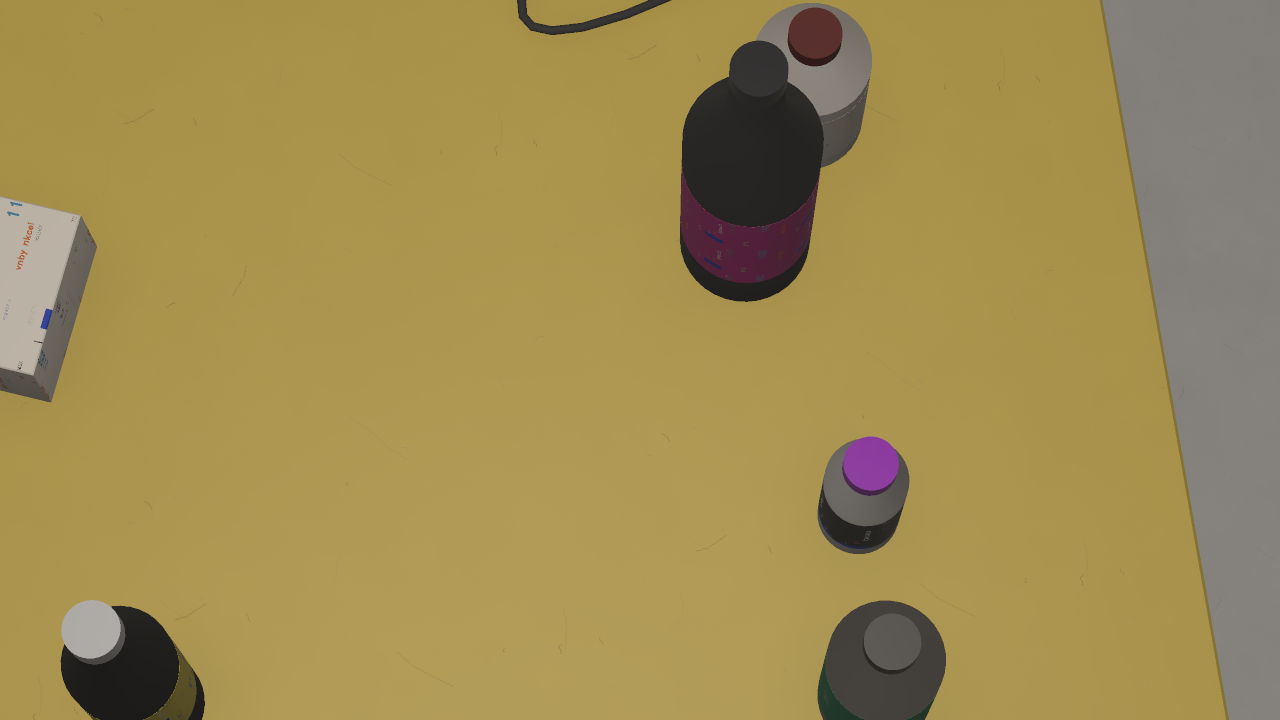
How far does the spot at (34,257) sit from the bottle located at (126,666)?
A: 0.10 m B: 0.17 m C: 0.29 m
C
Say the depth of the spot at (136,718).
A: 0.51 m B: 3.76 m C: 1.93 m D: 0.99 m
C
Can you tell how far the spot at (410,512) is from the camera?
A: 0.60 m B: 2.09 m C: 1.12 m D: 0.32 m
B
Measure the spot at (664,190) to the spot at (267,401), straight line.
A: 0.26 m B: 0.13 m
A
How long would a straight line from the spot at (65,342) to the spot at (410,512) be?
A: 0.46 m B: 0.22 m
B
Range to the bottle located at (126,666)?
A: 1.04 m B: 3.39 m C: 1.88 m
C
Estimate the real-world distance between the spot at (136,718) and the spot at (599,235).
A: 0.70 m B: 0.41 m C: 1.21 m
B
